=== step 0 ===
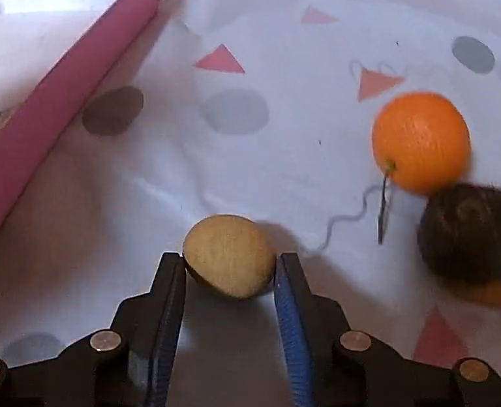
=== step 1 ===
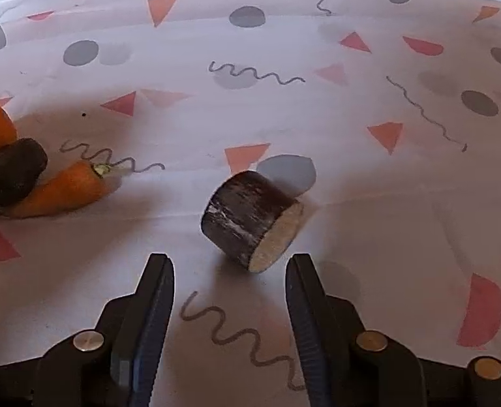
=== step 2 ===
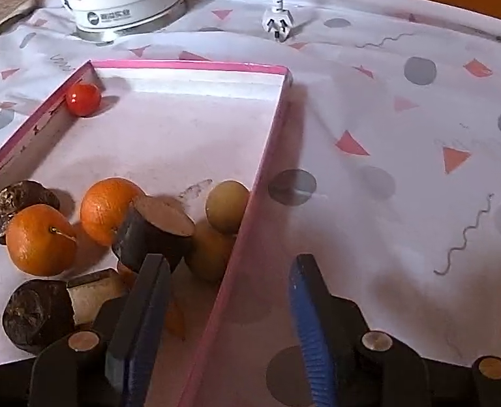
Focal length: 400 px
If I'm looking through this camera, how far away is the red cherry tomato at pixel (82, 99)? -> 30.7 cm
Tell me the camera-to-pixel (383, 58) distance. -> 34.3 cm
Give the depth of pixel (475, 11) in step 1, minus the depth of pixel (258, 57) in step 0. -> 10.8 cm
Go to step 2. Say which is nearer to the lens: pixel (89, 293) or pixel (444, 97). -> pixel (89, 293)
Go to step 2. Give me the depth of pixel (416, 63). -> 32.8 cm
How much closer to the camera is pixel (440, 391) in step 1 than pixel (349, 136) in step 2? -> 22.0 cm
